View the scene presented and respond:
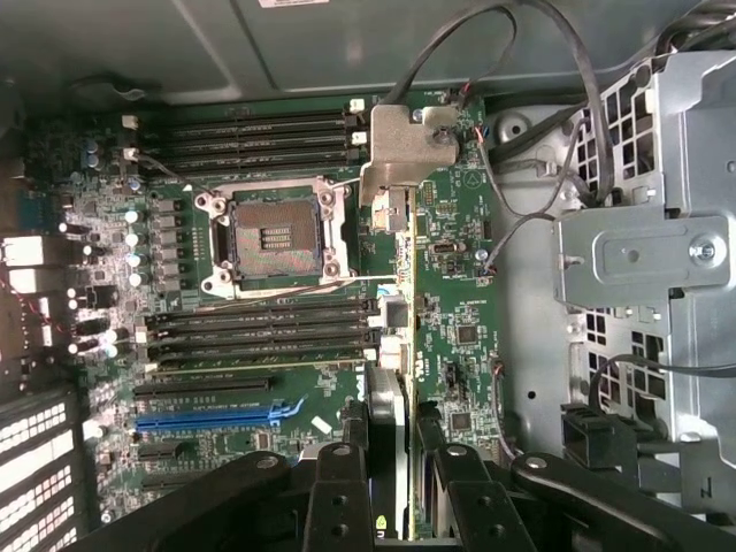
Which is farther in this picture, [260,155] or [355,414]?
[260,155]

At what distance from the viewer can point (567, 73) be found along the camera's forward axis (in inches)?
11.33

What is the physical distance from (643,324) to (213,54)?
0.274m

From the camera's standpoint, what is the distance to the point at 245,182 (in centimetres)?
29.8

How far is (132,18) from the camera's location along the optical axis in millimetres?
201

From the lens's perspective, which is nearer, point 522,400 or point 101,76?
point 101,76

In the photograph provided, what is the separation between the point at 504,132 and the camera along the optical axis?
0.313m

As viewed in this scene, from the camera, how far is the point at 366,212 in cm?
29.7

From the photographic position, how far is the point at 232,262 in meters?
0.297

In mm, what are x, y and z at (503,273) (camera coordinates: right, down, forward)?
(95, -6, 317)

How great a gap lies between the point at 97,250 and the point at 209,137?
10.5 centimetres

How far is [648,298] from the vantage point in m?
0.222

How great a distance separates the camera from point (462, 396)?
303 mm

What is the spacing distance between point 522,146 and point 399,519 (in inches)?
10.35

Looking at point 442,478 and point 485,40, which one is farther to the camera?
point 485,40

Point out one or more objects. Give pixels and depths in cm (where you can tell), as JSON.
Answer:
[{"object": "socket", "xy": [275, 237], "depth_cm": 29.7}, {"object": "motherboard", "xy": [460, 334], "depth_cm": 30.2}, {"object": "gpu", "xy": [390, 321]}]

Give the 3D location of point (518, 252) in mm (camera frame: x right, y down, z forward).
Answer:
(106, -20, 316)

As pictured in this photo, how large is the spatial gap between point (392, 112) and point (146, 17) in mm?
146
